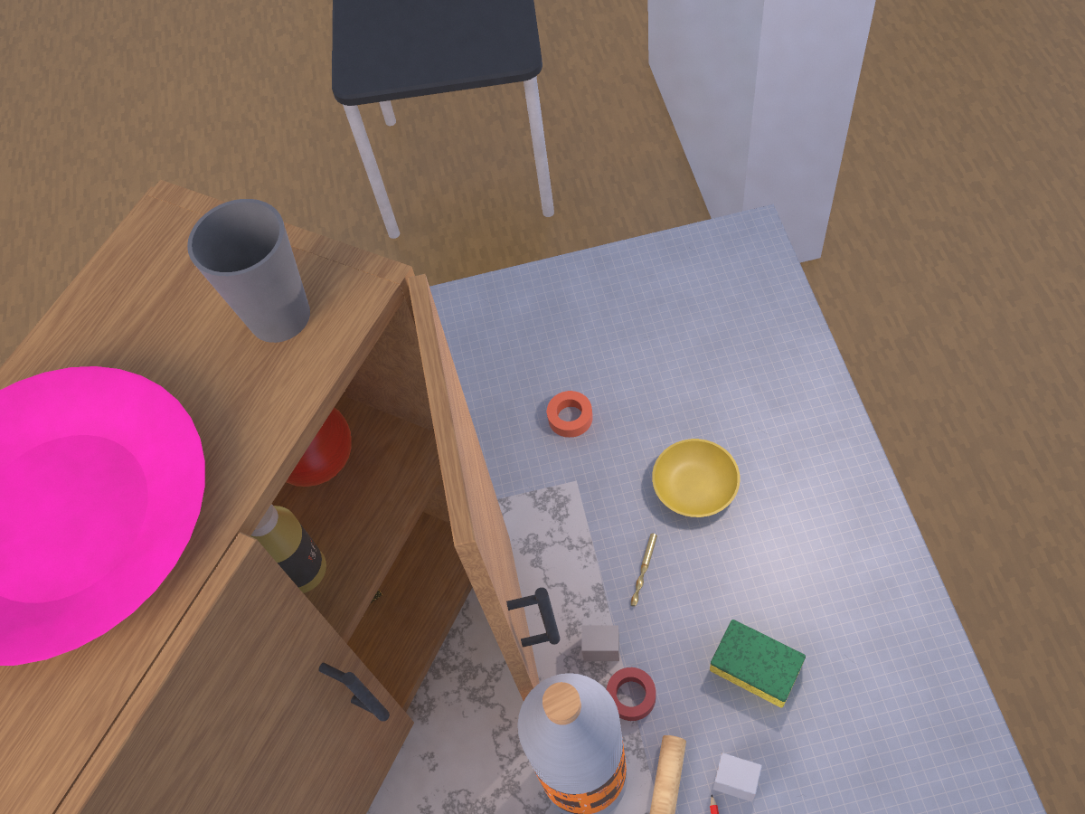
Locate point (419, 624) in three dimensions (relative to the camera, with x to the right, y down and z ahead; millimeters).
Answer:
(-139, 245, 1173)

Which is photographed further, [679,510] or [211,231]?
[679,510]

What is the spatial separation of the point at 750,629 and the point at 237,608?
0.612 meters

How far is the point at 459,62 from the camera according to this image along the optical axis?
214.8cm

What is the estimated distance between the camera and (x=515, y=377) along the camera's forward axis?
134.6cm

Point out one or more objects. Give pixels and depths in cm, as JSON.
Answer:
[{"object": "block", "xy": [737, 777], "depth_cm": 103.5}, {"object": "cup", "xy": [259, 286], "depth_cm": 70.0}]

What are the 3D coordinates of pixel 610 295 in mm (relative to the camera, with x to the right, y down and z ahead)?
(92, -150, 1397)

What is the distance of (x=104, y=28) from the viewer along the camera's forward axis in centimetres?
303.3

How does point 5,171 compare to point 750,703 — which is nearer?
point 750,703

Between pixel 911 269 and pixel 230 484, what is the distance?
6.444 ft

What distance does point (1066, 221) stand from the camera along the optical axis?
7.747 feet

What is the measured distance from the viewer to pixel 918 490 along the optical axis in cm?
207.1

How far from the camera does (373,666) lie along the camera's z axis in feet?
3.787

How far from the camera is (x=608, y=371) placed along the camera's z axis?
4.388 ft

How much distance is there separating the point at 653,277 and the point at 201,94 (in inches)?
76.13

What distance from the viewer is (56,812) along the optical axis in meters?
0.613

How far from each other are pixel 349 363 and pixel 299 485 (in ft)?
0.802

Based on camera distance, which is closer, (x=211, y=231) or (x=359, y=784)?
(x=211, y=231)
